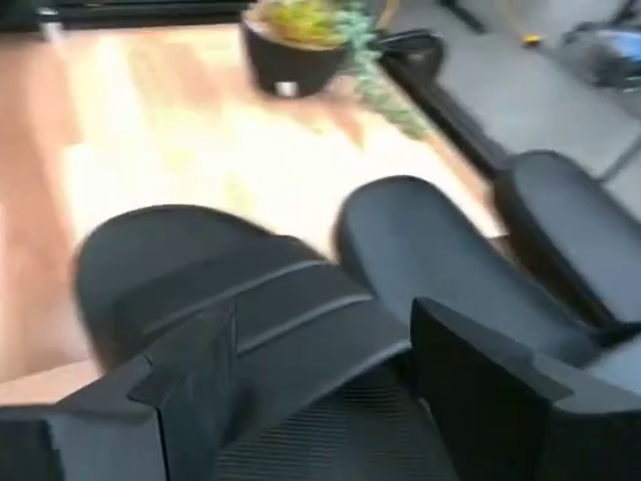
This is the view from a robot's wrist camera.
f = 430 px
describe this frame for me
A blurry wrist-camera view of black slide sandals on a light wood surface, with dark gripper fingers in the foreground and a potted plant behind.
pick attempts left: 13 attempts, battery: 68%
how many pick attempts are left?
There are 13 attempts left.
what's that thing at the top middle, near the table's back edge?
It's a potted plant with yellow-green and trailing bluish-green leaves in a dark pot.
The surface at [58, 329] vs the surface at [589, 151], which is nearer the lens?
The surface at [58, 329] is closer to the camera.
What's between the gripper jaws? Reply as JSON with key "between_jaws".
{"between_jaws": "black slide sandal"}
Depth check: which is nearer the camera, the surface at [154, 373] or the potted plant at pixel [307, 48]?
The surface at [154, 373] is the nearer one.
